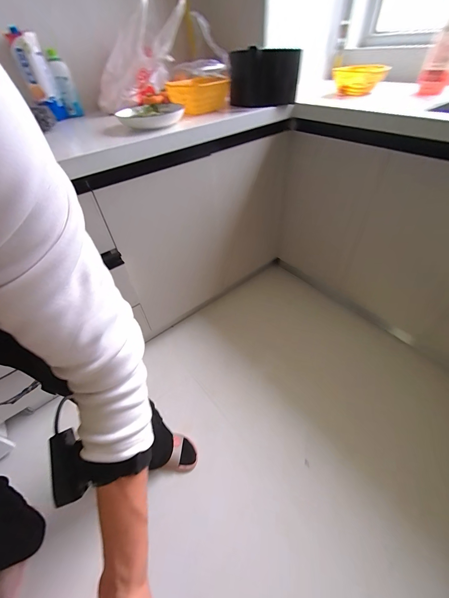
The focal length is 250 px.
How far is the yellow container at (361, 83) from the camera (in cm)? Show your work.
Edges: (332, 72), (390, 68)
True size ≈ 22.6 cm
Size in pixels = √((390 − 332)² + (72 − 68)²) = 58 px
Distance from the camera = focal length × true size / size in pixels = 250 × 22.6 / 58 = 97.4 cm
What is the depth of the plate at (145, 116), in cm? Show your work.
Edges: (115, 117), (184, 111)
True size ≈ 21.0 cm
Size in pixels = √((184 − 115)² + (117 − 111)²) = 69 px
Distance from the camera = focal length × true size / size in pixels = 250 × 21.0 / 69 = 76.1 cm
